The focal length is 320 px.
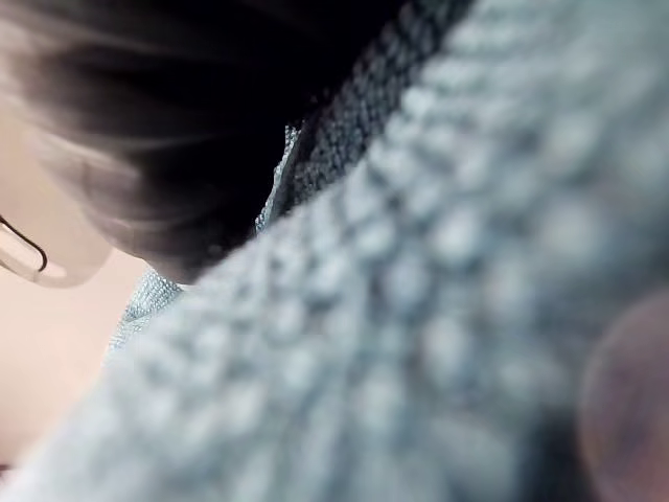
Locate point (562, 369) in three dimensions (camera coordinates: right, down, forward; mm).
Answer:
(23, 11, 31)

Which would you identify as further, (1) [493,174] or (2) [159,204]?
(2) [159,204]

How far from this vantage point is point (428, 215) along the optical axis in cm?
4.0

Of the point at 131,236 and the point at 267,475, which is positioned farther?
the point at 131,236

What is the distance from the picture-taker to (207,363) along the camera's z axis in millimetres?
43

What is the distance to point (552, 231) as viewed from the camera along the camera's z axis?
0.109ft

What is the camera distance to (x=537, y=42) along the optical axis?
3.9cm

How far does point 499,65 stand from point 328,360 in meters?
0.044

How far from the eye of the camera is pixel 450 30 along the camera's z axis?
43mm

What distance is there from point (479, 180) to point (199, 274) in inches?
2.55

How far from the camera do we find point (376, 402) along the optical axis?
3.4 centimetres

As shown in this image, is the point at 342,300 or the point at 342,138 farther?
the point at 342,138

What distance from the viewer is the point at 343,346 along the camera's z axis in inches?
1.53

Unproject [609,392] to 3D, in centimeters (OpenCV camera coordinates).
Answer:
(3.7, 1.7, 4.0)

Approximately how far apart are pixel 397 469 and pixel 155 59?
57 mm

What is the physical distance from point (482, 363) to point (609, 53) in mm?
53

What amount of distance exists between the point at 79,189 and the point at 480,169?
2.59 inches

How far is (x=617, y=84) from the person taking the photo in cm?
4.7

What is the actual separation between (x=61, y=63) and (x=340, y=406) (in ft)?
0.183

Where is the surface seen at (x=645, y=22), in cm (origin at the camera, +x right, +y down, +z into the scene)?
(4.8, -3.6, 4.5)

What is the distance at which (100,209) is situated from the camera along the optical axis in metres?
0.061
